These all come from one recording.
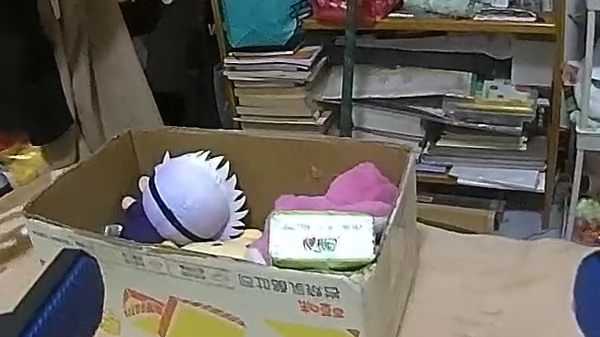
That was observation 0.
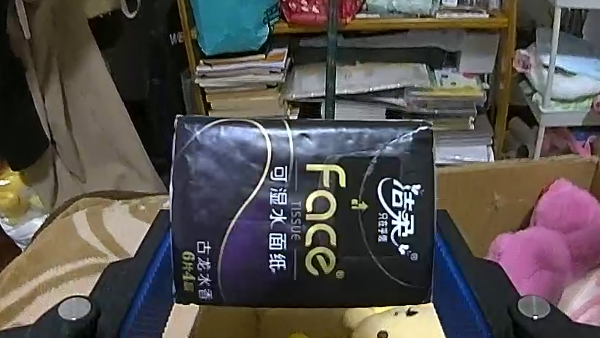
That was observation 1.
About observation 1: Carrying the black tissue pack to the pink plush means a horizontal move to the right in the frame.
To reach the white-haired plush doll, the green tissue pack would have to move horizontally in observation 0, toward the left.
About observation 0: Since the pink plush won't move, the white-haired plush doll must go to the right in the image to meet it.
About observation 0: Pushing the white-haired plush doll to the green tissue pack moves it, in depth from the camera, closer
